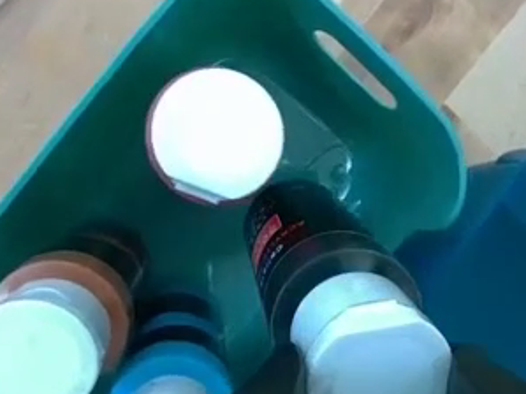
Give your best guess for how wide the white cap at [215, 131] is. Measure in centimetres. 2.7 cm wide.
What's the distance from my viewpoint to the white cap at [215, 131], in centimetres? The white cap at [215, 131] sits about 11.5 cm away.
